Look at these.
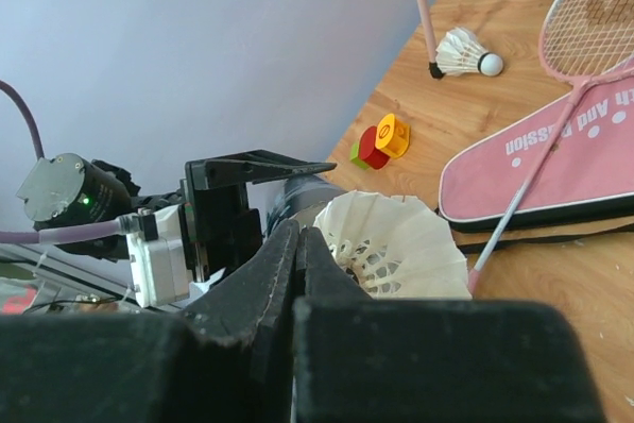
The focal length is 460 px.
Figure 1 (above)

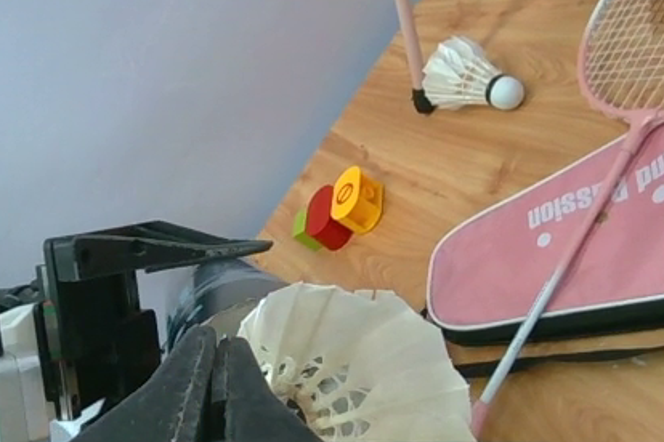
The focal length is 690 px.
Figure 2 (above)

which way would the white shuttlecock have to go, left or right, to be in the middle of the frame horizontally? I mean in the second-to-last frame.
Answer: left
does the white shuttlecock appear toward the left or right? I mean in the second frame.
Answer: right
